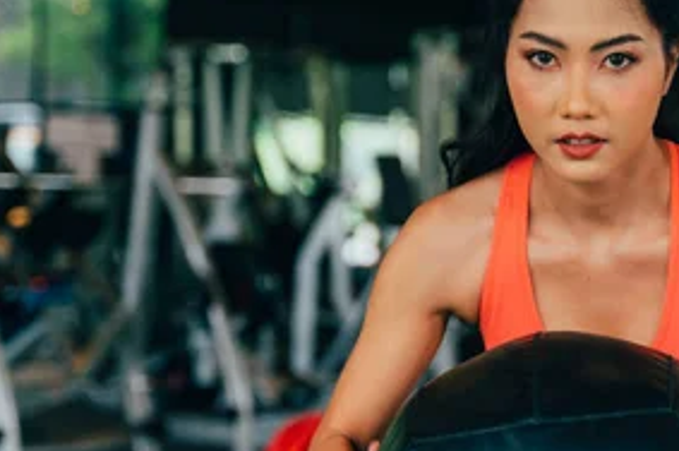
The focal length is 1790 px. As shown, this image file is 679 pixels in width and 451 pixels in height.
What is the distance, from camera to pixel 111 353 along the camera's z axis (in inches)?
310

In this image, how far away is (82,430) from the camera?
8048 mm

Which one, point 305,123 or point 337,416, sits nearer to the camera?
point 337,416

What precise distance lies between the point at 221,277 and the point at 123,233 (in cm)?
98

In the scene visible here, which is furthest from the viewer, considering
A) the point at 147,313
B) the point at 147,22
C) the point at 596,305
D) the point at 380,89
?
the point at 147,22

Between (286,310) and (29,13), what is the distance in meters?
5.98

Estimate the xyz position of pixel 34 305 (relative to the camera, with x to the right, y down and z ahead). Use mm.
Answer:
(-1077, 287, 6453)

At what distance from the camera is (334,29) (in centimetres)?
905

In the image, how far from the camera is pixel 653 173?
1605 millimetres

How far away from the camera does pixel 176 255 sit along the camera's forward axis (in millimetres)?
7727

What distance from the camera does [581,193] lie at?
5.19 ft

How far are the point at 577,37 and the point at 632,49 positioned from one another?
50 millimetres

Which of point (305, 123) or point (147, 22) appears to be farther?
point (147, 22)

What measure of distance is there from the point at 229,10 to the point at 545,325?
7022mm

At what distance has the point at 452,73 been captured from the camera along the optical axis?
24.4 feet

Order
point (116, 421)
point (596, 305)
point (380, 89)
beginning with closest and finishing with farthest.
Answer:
point (596, 305) → point (116, 421) → point (380, 89)

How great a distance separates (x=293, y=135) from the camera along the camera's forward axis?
9.90 m

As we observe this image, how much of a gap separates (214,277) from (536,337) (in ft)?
16.3

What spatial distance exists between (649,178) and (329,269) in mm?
6138

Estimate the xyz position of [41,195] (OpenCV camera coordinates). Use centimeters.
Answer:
(-120, -12, 737)

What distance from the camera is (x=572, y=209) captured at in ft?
5.29

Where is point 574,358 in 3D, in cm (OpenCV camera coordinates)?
(18, 10, 133)

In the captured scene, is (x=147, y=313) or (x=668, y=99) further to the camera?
(x=147, y=313)
